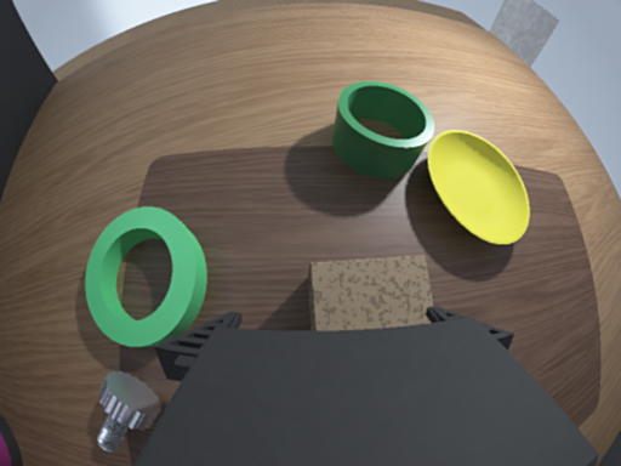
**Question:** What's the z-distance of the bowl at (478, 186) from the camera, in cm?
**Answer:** 23.4

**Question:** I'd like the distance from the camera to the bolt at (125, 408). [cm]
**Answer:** 10.8

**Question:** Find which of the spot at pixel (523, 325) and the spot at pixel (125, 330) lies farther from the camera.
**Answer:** spot at pixel (523, 325)

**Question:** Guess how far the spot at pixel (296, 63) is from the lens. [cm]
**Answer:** 30.3

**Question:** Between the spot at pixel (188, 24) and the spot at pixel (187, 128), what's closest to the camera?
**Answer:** spot at pixel (187, 128)

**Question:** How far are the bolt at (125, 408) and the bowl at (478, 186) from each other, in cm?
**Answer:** 37.1

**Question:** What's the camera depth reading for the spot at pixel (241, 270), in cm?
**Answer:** 19.4

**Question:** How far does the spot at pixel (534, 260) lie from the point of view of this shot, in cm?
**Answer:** 20.9

